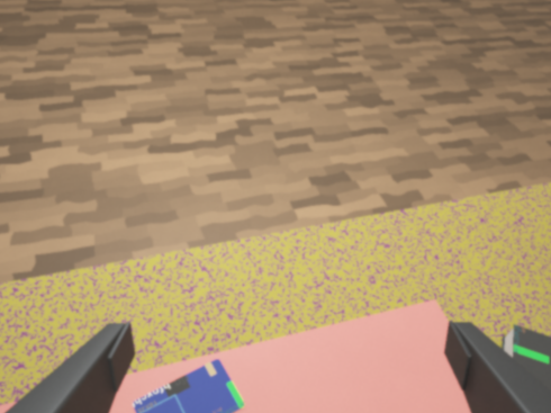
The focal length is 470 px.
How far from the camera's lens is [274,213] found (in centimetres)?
145.7

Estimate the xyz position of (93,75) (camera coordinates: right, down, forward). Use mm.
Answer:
(-719, -516, 1906)

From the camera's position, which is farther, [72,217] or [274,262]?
[72,217]

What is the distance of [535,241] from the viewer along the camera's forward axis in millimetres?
602

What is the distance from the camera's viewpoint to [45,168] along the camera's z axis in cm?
151.2

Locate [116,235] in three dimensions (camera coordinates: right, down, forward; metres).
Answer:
(-0.451, 0.083, 1.342)

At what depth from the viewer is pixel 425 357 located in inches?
18.42

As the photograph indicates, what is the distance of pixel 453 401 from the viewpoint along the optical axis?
43.7 centimetres

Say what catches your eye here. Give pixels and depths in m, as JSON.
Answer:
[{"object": "card", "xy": [187, 406], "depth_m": 0.414}]

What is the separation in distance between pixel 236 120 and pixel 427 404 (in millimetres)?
1468

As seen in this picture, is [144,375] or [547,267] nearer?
[144,375]

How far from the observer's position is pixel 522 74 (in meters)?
2.251

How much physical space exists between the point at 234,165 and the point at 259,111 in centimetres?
33.7

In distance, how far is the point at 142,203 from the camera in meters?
1.440

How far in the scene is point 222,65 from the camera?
2.051m

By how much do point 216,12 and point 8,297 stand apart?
7.214 feet

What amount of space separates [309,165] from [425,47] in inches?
45.70
